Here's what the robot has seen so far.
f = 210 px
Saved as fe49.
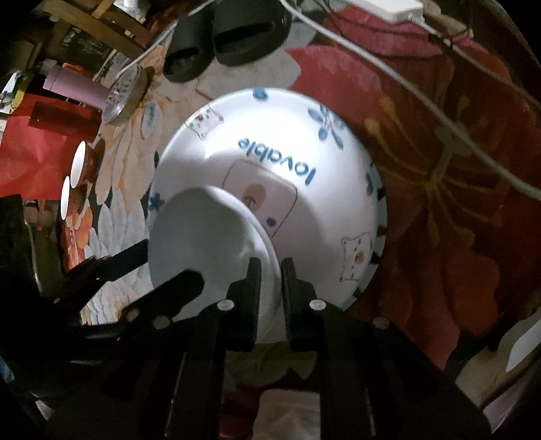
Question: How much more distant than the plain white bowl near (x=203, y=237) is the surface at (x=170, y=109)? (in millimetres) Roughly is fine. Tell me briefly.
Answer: That's about 109 mm.

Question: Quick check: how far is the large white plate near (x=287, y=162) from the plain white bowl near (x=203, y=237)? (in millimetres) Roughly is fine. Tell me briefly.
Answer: Roughly 84 mm in a straight line.

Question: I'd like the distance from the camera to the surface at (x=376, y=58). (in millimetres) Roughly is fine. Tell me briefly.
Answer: That's 150 mm.

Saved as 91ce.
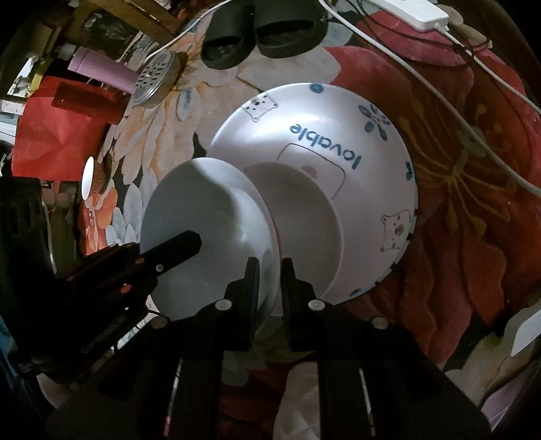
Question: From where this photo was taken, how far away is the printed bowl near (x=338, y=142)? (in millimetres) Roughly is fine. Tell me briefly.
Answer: Roughly 164 mm from the viewpoint.

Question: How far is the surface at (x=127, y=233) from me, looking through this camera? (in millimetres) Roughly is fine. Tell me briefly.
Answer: The surface at (x=127, y=233) sits about 351 mm away.

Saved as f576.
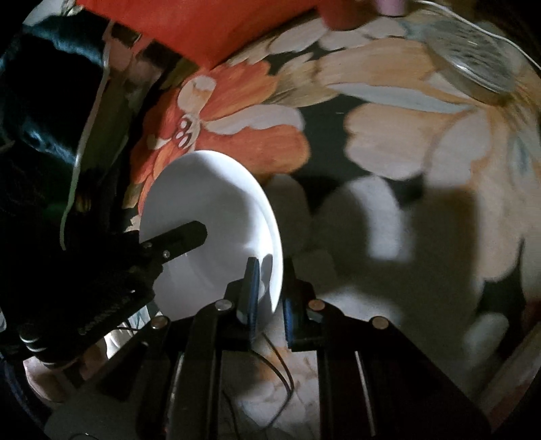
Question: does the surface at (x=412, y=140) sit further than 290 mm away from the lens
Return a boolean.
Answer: false

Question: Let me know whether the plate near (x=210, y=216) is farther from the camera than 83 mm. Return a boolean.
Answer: true

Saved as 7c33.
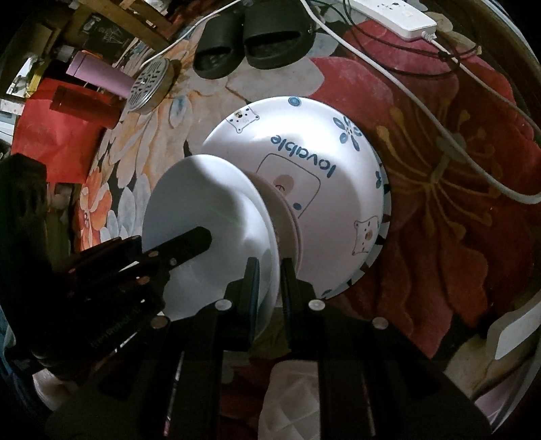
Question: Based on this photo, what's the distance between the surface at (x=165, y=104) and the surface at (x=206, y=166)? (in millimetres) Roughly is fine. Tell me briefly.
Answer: approx 326 mm

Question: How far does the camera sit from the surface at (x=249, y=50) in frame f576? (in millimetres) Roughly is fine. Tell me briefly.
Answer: Approximately 266 mm.

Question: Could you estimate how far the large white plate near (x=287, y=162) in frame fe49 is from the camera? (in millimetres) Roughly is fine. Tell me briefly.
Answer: Depth: 152 mm.

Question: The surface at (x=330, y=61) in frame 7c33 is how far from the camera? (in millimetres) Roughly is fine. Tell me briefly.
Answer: That's 212 mm.

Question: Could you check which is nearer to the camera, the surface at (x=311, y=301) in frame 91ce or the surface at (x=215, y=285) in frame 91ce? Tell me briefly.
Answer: The surface at (x=311, y=301) in frame 91ce sits closer.

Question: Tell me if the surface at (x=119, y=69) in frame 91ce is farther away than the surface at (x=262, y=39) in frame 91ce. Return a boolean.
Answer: true

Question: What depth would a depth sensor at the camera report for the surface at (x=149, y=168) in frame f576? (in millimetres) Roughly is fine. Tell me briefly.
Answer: Depth: 336 mm.

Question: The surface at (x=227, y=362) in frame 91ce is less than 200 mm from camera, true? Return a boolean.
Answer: false

